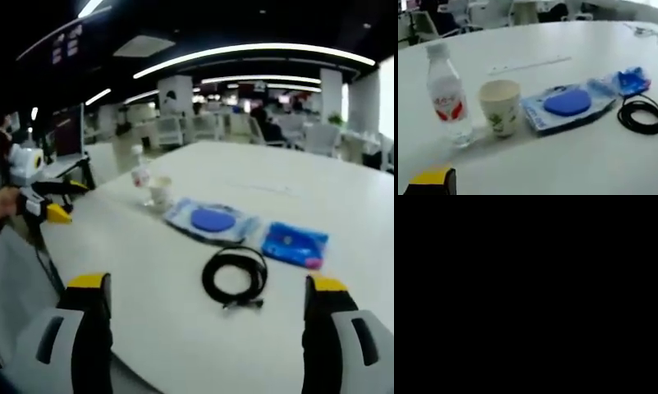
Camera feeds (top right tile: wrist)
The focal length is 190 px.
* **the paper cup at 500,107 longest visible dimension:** 10 centimeters
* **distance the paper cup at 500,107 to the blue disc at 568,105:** 16 centimeters
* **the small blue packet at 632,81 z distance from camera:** 50 centimeters
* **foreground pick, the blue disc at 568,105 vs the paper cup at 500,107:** The paper cup
